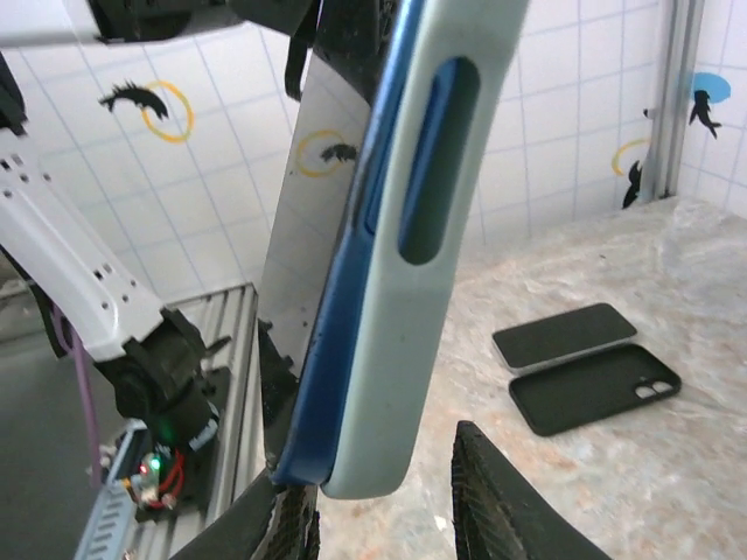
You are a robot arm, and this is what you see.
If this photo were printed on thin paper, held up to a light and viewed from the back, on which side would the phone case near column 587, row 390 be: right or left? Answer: Left.
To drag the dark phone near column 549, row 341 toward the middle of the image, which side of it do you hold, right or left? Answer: Left.
